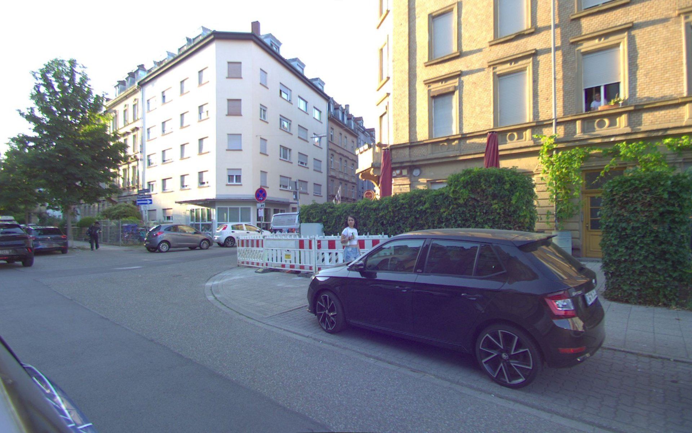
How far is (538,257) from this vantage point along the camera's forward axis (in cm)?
352

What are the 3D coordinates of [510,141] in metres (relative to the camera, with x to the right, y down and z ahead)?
(6.75, -2.83, 14.31)

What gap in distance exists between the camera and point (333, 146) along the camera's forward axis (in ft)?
152

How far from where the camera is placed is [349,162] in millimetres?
52142

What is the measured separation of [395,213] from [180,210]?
93.6 feet

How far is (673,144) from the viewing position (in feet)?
36.3

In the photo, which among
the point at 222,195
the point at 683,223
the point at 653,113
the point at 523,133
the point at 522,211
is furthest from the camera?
the point at 222,195

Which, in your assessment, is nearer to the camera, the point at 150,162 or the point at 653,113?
the point at 653,113

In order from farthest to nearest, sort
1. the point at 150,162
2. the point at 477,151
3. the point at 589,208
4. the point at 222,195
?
the point at 150,162 → the point at 222,195 → the point at 477,151 → the point at 589,208

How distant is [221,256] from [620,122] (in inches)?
635

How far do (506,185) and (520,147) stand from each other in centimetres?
722

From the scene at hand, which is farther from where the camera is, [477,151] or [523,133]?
[477,151]

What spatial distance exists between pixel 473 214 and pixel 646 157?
7.72 metres

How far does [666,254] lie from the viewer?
609 centimetres

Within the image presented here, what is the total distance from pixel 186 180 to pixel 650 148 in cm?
3183

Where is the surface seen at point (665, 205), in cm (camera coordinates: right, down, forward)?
(549, -16, 608)

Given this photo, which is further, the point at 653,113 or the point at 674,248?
the point at 653,113

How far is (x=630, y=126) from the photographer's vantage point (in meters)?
11.8

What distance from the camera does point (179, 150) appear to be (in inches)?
1316

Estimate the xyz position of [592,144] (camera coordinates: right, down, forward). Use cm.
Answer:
(879, -240, 1253)

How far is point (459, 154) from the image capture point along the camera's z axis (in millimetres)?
15366

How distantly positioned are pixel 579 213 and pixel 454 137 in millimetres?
5589

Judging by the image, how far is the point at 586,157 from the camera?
41.1 feet
